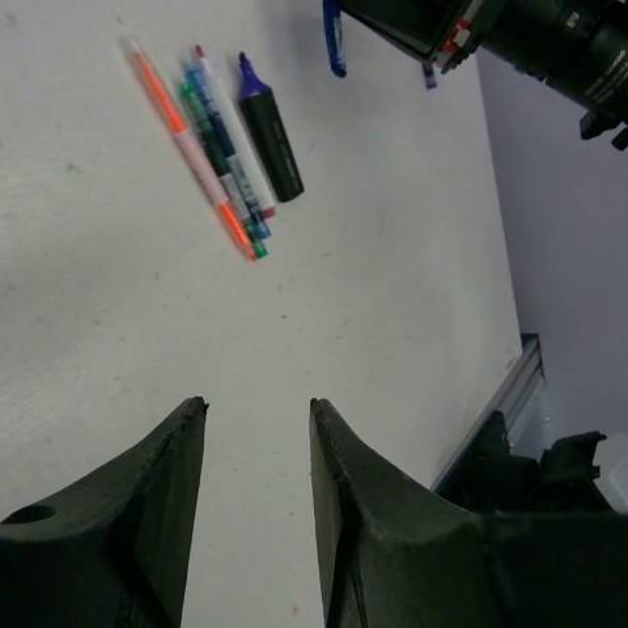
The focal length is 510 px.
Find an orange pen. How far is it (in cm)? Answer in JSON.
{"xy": [169, 111], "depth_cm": 28.7}
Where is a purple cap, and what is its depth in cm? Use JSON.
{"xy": [253, 85], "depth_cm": 32.8}
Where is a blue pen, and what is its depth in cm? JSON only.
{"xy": [195, 72], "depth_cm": 30.1}
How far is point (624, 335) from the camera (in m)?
0.707
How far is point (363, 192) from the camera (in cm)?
44.2
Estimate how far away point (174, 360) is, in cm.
29.4
